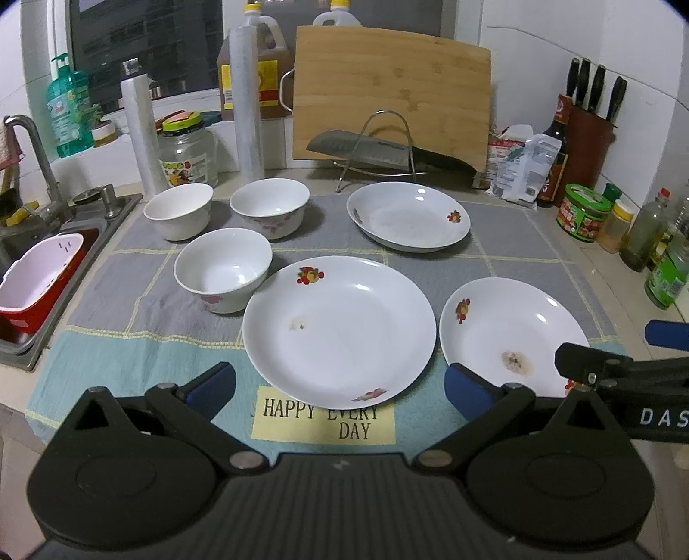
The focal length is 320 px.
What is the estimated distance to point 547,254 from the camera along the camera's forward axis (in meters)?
0.440

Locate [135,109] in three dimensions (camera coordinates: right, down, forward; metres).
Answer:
(-0.376, -0.326, 0.428)

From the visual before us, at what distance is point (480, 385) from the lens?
0.106 metres

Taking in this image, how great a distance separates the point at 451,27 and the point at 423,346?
27.43 inches

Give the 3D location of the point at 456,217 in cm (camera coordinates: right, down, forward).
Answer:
(17.4, -10.7, 45.8)

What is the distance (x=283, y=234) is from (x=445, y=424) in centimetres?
31.0

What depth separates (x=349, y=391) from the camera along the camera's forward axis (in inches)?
10.55

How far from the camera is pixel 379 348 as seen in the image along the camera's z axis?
0.305 m

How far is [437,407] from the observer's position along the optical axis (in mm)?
264

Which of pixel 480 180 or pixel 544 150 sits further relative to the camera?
pixel 480 180

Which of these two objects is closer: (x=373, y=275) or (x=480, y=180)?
(x=373, y=275)

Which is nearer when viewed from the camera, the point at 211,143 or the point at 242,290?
the point at 242,290

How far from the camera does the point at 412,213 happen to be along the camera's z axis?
1.608 ft

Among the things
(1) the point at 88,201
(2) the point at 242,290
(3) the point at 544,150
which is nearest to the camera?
(2) the point at 242,290

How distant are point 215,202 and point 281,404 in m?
0.386

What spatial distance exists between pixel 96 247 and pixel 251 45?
1.364 feet

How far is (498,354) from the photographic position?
29.9 cm

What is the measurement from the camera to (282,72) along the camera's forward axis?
0.492 metres

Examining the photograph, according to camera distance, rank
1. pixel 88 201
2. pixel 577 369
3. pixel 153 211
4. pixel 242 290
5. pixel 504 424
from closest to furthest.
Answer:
pixel 504 424, pixel 577 369, pixel 242 290, pixel 153 211, pixel 88 201

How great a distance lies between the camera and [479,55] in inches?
17.04

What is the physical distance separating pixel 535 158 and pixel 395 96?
288 mm

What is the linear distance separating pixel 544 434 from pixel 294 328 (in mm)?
277

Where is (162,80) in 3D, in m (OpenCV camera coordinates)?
(-0.429, -0.498, 0.559)
